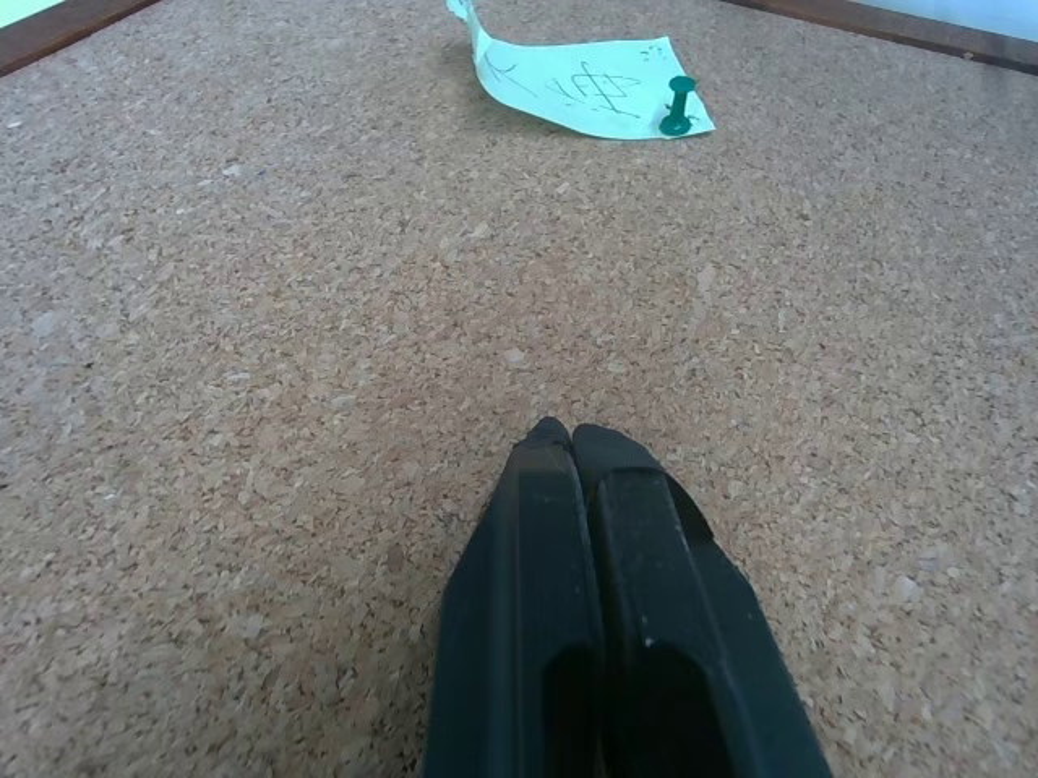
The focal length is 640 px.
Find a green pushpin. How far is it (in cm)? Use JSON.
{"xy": [677, 107], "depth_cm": 16.5}
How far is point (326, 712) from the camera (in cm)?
8.3
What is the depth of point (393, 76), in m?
0.178
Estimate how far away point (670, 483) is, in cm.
8.2
